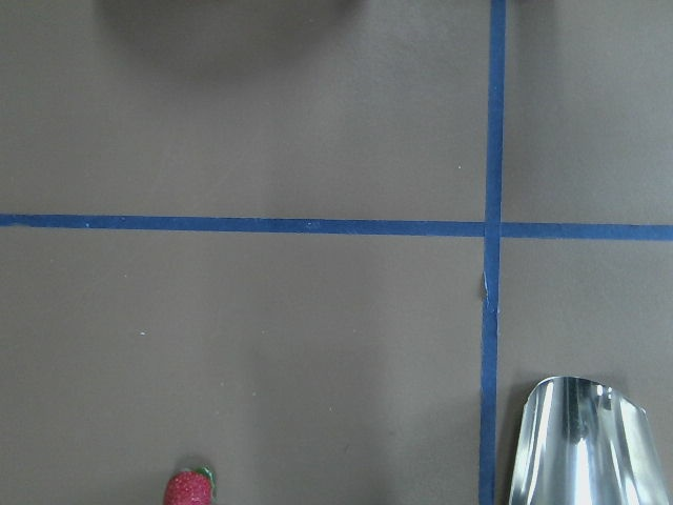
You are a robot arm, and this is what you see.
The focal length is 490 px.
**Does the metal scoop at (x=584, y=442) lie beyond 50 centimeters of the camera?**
no

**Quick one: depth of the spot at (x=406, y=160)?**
33.5 centimeters

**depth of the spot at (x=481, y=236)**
32.8 centimeters

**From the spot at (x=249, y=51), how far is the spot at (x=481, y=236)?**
20.9 centimeters

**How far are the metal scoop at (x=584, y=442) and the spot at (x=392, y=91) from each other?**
26.3 centimeters

